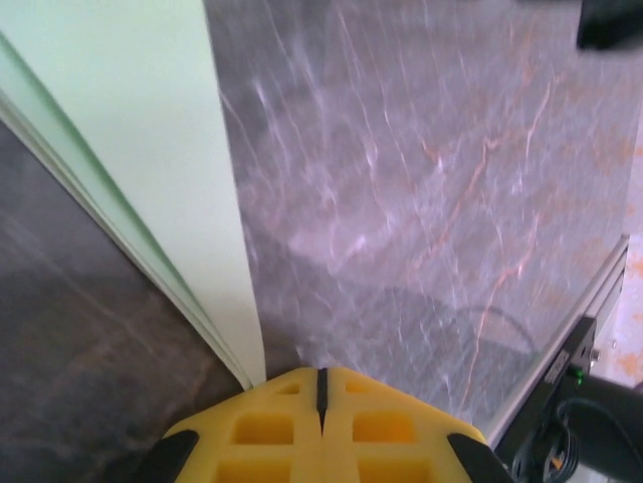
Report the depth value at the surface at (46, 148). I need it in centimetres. 5.0 centimetres
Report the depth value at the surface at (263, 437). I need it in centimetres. 7.2 centimetres
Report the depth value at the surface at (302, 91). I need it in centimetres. 8.0 centimetres
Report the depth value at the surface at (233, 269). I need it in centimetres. 7.4 centimetres
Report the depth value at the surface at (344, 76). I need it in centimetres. 8.7 centimetres
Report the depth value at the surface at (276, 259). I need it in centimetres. 8.2 centimetres
